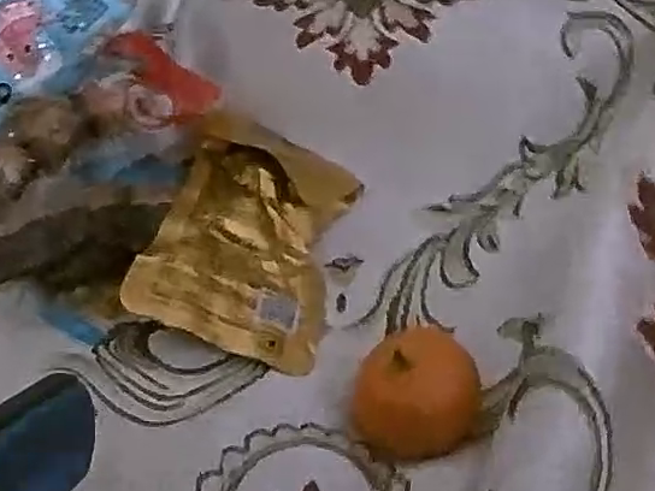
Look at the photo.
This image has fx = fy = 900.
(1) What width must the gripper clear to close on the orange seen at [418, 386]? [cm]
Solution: Roughly 4cm
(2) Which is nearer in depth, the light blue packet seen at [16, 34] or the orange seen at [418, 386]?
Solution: The orange
